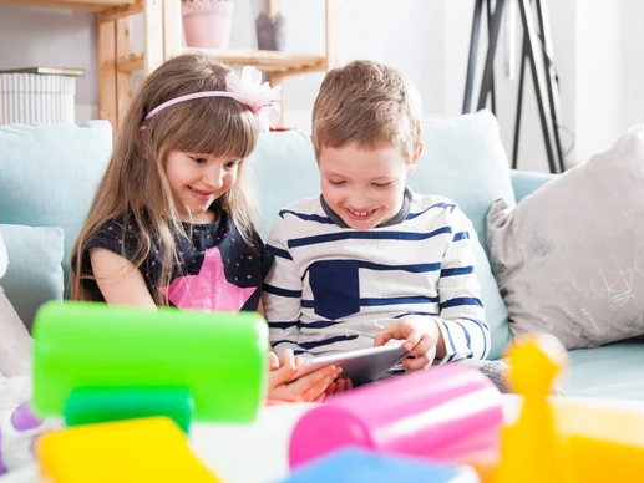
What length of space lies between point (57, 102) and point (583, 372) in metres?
1.64

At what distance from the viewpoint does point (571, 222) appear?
68.6 inches

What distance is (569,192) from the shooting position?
1.78 m

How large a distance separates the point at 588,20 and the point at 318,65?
1100 mm

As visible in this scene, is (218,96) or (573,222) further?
(573,222)

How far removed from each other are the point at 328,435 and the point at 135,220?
88cm

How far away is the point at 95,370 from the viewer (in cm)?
46

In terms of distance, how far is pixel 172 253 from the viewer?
50.2 inches

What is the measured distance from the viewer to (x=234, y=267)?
4.48 feet

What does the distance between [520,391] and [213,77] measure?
103 cm

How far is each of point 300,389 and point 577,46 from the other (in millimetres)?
2621

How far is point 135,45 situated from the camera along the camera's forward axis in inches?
113

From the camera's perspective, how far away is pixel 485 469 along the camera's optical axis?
454 mm

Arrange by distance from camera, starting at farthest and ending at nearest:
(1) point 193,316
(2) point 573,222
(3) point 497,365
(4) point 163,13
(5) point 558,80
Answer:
1. (5) point 558,80
2. (4) point 163,13
3. (2) point 573,222
4. (3) point 497,365
5. (1) point 193,316

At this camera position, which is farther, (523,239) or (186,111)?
(523,239)

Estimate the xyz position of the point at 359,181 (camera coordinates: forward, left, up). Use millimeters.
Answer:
(1279, -55, 90)

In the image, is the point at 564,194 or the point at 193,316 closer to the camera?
the point at 193,316

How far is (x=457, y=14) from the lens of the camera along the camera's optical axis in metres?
3.66

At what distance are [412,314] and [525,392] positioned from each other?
0.94m

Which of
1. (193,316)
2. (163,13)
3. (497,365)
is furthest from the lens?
(163,13)

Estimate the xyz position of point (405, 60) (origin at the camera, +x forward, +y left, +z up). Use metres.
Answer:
(3.57, -0.35, 0.75)

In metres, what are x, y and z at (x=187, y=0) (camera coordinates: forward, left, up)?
(2.72, 0.42, 0.76)

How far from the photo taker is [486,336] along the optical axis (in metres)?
1.38
